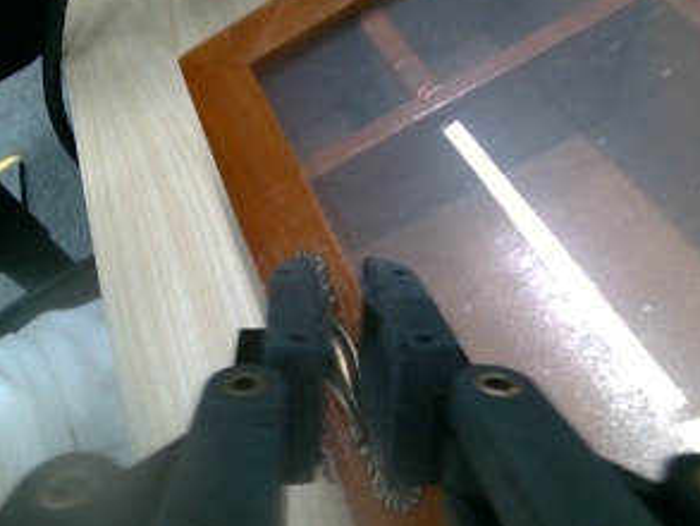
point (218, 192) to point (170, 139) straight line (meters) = 0.049
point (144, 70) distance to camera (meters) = 0.280
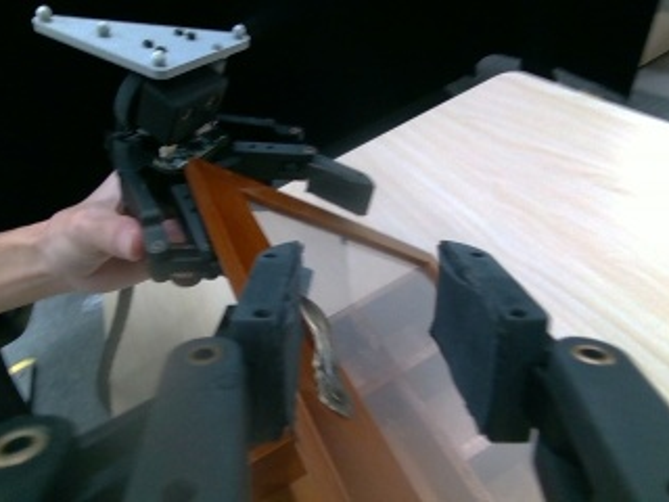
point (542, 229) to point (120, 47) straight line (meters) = 0.357
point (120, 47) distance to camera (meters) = 0.214
